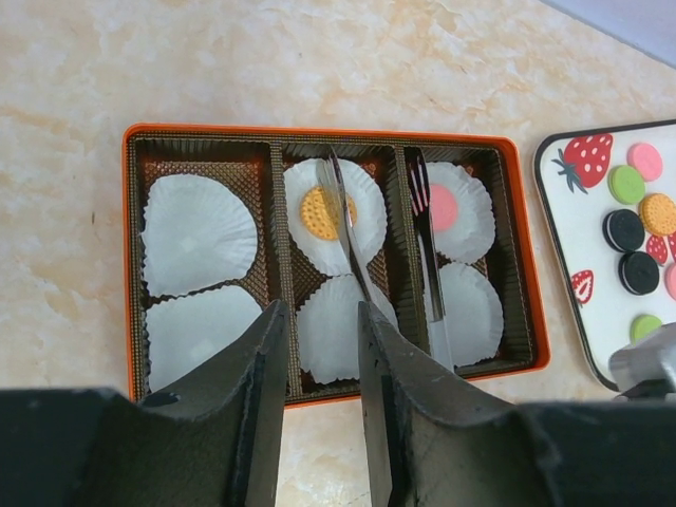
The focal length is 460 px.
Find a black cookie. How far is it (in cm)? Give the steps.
Pixel: (639, 269)
Opposite edges: (639, 251), (639, 294)
Size in pixels = 294 − 251 = 43 px
Actual size ≈ 4.5 cm
Distance = focal length × actual size / size in pixels = 460 × 4.5 / 43 = 48.1 cm
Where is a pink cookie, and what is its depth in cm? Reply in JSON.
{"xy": [642, 157], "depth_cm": 51.3}
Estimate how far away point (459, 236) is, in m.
0.426
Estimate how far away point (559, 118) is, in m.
0.497
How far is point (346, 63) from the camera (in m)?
0.429
